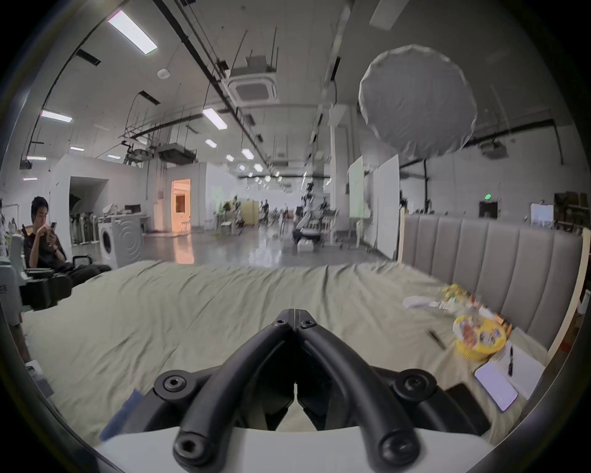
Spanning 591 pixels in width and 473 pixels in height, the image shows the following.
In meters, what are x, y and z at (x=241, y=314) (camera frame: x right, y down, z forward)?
(-0.182, 0.259, 0.527)

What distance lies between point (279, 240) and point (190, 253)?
2463 millimetres

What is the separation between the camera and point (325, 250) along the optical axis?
372.9 cm

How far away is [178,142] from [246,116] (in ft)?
10.200

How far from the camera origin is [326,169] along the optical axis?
727.3 centimetres

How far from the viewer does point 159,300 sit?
53.0 centimetres

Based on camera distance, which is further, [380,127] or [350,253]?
[350,253]

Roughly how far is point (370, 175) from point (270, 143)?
18.201ft

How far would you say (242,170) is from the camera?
24.862 feet

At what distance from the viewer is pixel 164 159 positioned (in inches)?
212.31

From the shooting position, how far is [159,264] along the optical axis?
0.965 m

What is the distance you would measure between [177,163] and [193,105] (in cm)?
284.6

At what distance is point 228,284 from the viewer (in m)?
0.770

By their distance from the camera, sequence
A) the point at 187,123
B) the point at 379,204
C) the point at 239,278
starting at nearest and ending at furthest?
the point at 239,278 → the point at 379,204 → the point at 187,123

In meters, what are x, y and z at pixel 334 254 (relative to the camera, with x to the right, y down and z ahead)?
(0.759, 0.349, 3.369)

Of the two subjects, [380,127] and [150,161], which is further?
[150,161]

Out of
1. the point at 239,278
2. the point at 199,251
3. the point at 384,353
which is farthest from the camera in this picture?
the point at 199,251

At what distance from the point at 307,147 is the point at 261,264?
6.613 meters

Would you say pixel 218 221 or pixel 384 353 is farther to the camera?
pixel 218 221

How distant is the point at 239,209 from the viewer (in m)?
7.109

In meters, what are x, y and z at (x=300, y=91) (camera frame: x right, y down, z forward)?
(0.145, -4.747, 4.415)

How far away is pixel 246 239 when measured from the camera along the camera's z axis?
5.095 m

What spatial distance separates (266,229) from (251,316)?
246.23 inches
